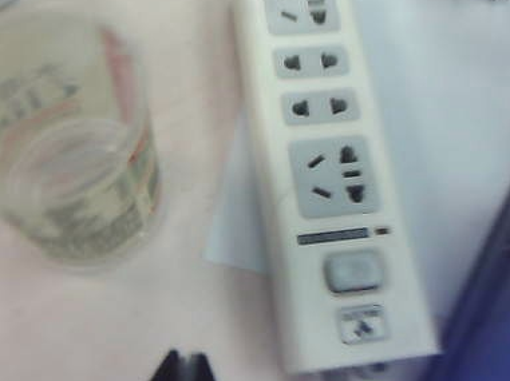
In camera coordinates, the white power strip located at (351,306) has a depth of 0.233 metres.
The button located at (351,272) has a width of 0.015 metres.
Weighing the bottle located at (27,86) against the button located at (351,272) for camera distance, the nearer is the bottle.
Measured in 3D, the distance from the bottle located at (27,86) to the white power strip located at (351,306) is 0.154 metres.
